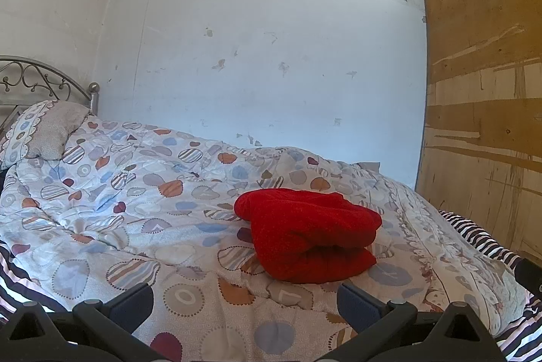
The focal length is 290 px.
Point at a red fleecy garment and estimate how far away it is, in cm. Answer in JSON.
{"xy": [308, 234], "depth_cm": 36.2}
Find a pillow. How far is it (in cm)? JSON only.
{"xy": [46, 133], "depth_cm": 76.9}
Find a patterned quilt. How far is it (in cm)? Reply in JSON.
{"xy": [166, 220], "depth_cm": 52.5}
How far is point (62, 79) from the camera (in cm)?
138.1
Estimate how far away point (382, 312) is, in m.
0.095
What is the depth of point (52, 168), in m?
0.754
